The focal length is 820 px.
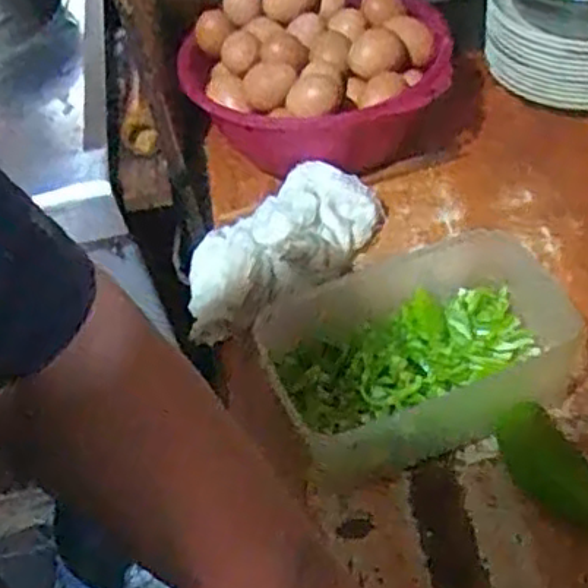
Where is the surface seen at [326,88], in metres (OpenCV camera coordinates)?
(0.033, -0.187, 0.787)

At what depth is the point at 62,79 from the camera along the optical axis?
1.148 metres

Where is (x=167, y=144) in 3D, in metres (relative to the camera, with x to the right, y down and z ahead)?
(-0.129, -0.154, 0.910)

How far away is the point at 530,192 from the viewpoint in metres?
0.769

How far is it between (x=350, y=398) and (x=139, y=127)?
469mm

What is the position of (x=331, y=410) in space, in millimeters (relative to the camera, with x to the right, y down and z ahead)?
(28, 85, 592)

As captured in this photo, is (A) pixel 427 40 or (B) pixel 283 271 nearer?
(B) pixel 283 271

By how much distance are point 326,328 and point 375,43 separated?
0.332 m

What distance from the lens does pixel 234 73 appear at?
0.855 meters

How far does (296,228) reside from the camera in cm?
74.3

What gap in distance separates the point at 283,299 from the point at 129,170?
1.104ft

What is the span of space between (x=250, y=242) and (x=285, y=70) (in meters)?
0.167

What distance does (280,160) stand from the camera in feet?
2.752

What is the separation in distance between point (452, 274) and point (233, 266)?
202mm

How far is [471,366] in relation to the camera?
24.90 inches

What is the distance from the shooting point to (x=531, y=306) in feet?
2.182

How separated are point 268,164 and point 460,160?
192mm

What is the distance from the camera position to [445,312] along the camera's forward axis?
66.1cm

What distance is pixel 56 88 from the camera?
116.9cm
